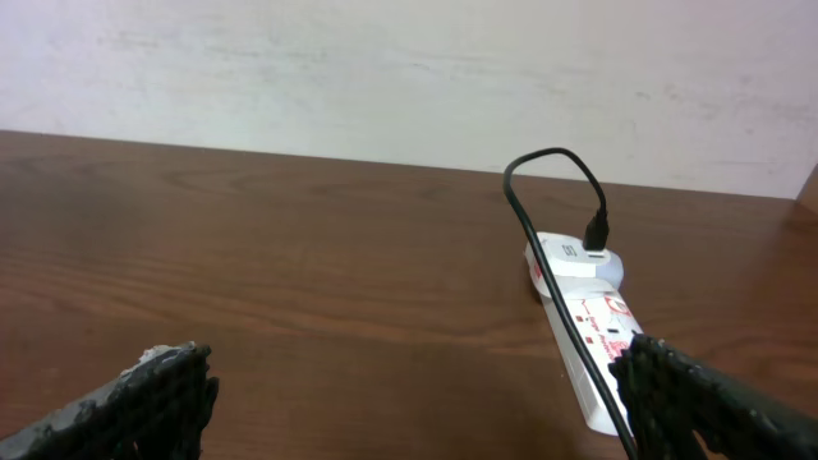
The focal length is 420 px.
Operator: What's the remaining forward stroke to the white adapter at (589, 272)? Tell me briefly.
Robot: 9.4in.
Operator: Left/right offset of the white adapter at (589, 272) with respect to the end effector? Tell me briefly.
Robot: I'd say 6.2in to the right.
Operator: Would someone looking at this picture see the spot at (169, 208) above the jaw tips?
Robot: Yes.
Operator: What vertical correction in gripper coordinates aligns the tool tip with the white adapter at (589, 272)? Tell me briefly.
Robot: Shift 4.5in down.
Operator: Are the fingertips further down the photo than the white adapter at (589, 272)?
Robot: Yes.
